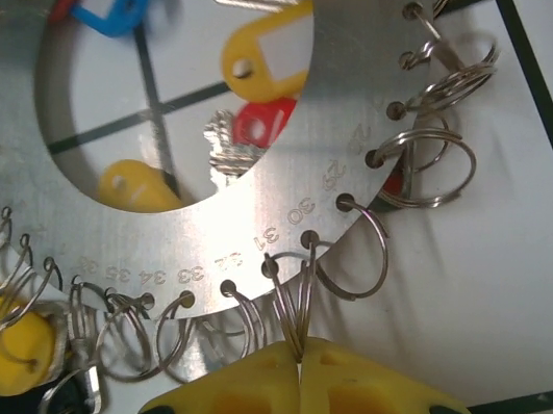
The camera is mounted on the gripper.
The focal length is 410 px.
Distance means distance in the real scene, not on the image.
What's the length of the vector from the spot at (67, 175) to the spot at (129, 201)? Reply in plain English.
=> Close to 1.1 in.
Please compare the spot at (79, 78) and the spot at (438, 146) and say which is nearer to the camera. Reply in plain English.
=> Looks like the spot at (438, 146).
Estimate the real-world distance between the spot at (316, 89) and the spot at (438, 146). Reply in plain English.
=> Around 1.4 in.
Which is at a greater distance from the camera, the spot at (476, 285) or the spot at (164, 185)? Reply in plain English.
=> The farther one is the spot at (164, 185).
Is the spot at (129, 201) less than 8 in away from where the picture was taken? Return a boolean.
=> true
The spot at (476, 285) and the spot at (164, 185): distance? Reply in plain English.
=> Approximately 3.4 in.
